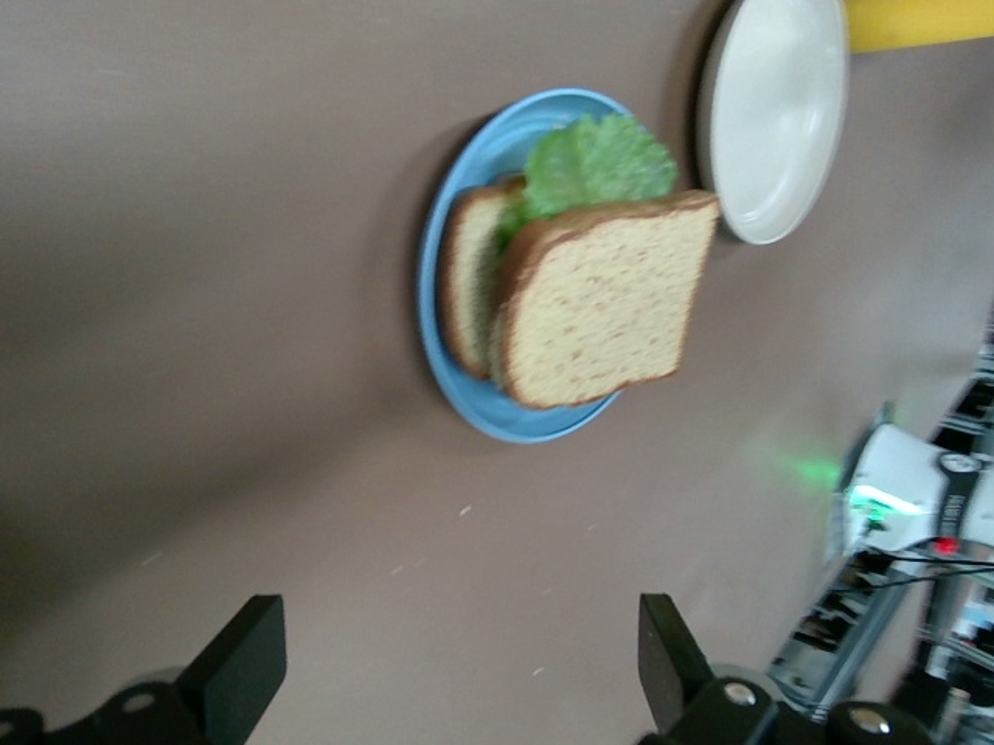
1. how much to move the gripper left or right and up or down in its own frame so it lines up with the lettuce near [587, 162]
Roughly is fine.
right 5 cm, up 16 cm
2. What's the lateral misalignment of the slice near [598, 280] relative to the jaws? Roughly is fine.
right 6 cm
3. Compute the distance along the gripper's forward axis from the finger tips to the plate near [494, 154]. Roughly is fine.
16 cm
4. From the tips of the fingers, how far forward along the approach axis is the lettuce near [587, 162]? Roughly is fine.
16 cm
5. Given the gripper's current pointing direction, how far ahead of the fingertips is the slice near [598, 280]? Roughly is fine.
16 cm
